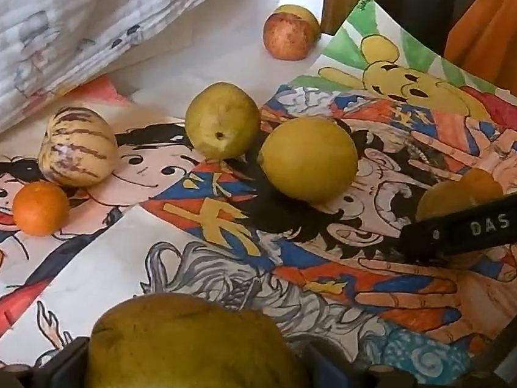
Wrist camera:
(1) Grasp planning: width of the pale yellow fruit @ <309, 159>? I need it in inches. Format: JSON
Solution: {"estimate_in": 2.3}
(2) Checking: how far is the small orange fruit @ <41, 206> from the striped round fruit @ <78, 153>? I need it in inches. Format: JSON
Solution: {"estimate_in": 1.7}
